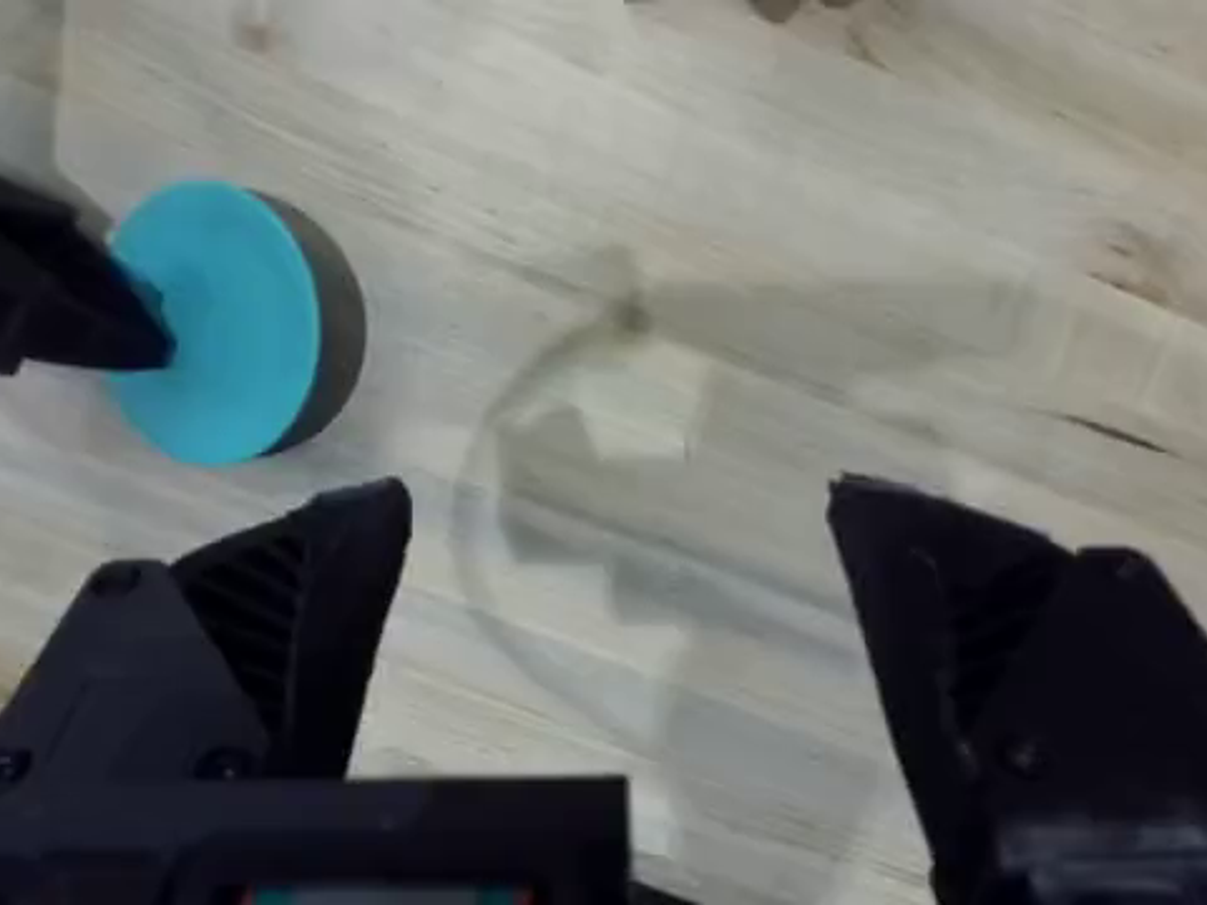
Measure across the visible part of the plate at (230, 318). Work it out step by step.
Physical span ≈ 11.6 cm
Opposite edges: (231, 462), (241, 186)
Apparent span = sqrt((241 - 231)^2 + (462 - 186)^2) = 276 px
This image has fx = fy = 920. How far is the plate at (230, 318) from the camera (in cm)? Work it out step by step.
Distance from the camera = focal length * physical span / apparent span = 920 * 11.6 / 276 = 38.7 cm
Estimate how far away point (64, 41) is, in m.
0.379
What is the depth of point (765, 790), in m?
0.428
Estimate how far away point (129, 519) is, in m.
0.408
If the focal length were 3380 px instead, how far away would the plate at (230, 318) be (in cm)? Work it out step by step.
Distance from the camera = focal length * physical span / apparent span = 3380 * 11.6 / 276 = 142.1 cm
